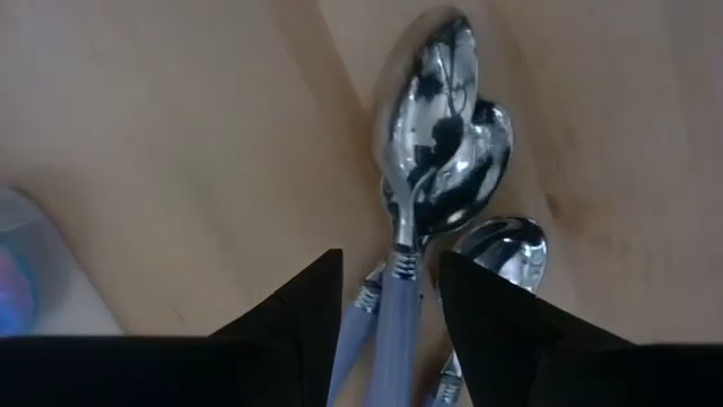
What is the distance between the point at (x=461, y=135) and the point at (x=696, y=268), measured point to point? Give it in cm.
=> 10.0cm.
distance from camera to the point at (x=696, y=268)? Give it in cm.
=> 12.7cm.
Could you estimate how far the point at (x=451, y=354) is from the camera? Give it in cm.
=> 14.1cm.
